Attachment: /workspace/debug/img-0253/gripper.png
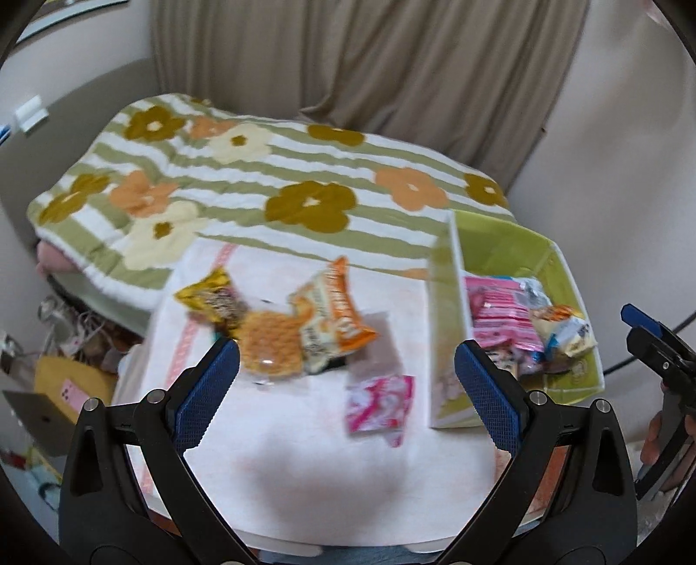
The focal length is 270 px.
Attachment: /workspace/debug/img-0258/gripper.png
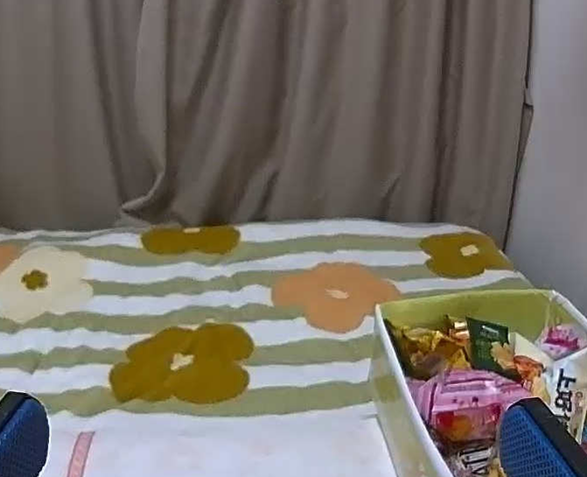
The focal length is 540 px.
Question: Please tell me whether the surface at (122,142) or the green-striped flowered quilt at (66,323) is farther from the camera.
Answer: surface at (122,142)

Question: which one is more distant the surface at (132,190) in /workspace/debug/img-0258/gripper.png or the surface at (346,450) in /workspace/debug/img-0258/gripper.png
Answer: surface at (132,190) in /workspace/debug/img-0258/gripper.png

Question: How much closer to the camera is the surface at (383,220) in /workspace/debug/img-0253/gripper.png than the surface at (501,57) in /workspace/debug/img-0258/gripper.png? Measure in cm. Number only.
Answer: 65.1

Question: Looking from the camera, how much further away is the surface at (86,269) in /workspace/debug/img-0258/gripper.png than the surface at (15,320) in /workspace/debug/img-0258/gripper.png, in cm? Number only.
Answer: 19.4

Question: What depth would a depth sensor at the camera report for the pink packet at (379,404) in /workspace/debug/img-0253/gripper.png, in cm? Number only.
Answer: 26.5

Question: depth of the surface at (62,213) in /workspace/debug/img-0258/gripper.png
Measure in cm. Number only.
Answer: 163.0

